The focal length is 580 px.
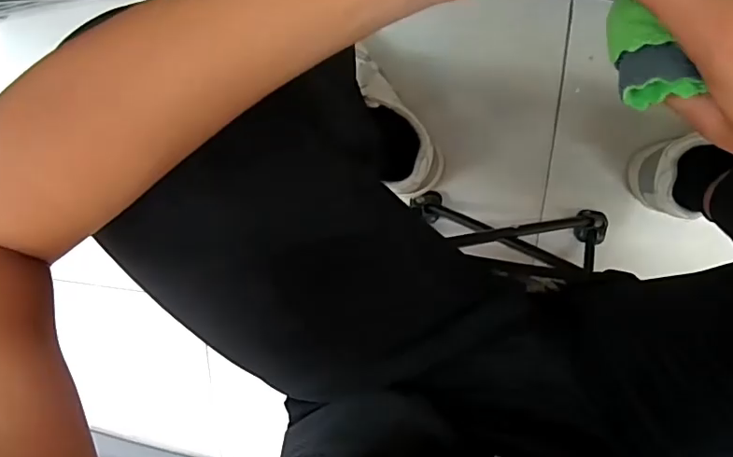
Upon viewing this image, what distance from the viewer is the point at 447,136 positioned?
74.3 centimetres

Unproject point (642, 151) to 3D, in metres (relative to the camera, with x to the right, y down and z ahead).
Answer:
(0.342, -0.108, 0.659)

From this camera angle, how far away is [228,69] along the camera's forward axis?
209 mm

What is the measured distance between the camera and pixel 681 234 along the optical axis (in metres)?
0.67

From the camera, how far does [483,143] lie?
2.398 feet

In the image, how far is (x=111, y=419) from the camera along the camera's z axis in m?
1.09

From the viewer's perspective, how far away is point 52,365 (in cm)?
21.2

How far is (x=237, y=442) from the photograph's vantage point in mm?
1088

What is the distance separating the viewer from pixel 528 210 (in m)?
0.74

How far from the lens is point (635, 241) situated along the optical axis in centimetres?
69.3

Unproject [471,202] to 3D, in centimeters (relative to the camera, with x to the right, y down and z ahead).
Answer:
(13.9, -3.6, 76.1)
